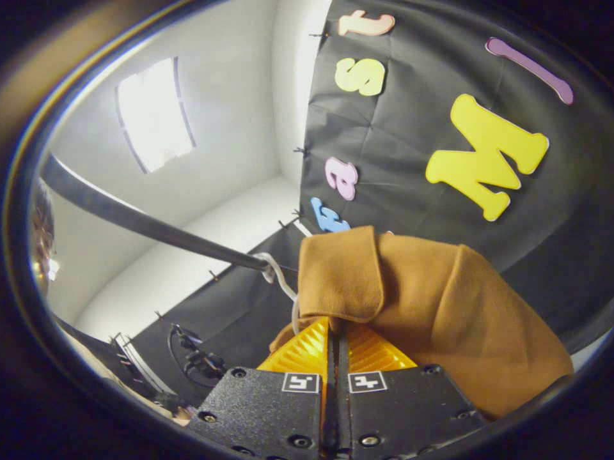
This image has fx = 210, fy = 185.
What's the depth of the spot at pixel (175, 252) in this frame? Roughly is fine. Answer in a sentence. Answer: Its depth is about 180 cm.
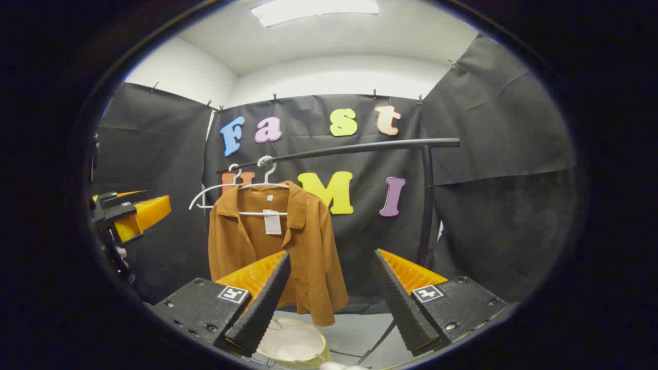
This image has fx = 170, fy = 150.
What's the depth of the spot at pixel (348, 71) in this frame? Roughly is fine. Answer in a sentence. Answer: Its depth is about 146 cm.
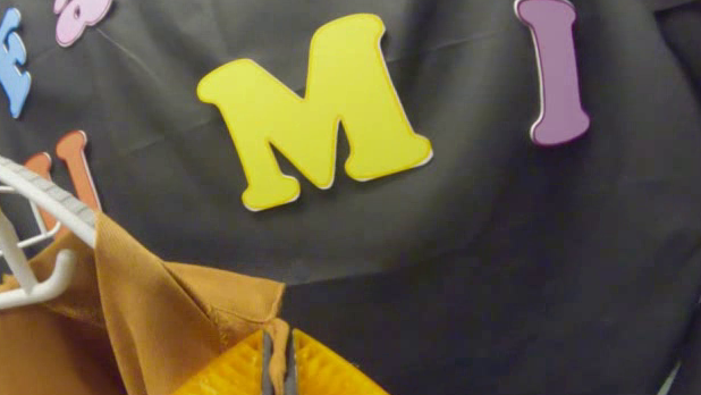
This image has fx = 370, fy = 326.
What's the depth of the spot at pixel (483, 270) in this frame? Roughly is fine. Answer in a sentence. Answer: Its depth is about 63 cm.
